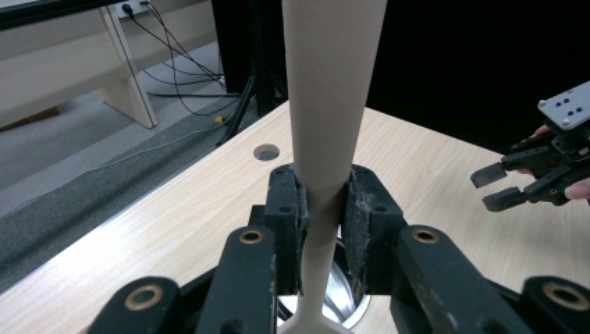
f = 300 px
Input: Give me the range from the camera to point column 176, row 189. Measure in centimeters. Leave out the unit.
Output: 49.3
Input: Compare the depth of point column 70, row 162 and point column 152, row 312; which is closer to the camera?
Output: point column 152, row 312
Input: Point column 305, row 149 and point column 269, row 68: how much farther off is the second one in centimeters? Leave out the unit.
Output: 136.3
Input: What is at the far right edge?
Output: Another black gripper, held by a hand
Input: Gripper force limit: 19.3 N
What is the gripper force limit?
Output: 19.3 N
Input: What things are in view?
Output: Grippers, a pale tapered object, a shiny metal item, a table, cables, a hand
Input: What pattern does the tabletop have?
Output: It has a light wood-grain pattern.
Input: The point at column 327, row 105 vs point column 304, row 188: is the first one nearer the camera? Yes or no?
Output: yes
